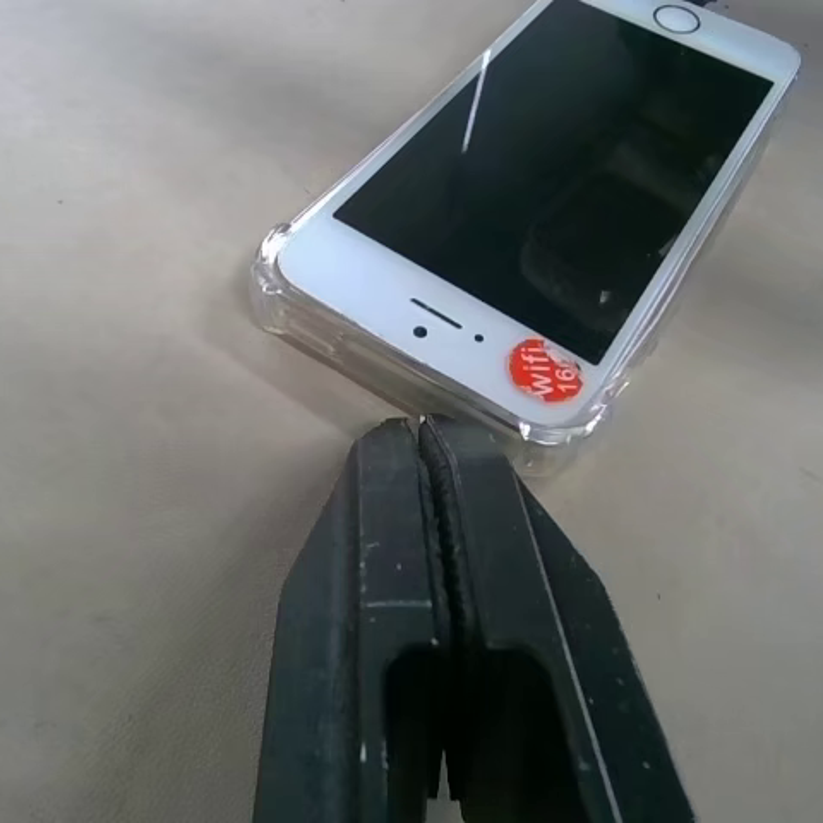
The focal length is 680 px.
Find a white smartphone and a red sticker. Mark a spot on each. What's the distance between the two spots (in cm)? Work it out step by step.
White smartphone: pixel (513, 240), depth ≈ 11.9 cm
Red sticker: pixel (551, 378), depth ≈ 10.3 cm
Difference in the image plane ≈ 2.5 cm
Depth difference = 11.9 - 10.3 = 1.6 cm
Total distance = √(difference in the image plane² + depth difference²) = √(2.5² + 1.6²) = 3.0 cm
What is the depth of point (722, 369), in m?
0.119
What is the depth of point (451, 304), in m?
0.110
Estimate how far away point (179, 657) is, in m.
0.085
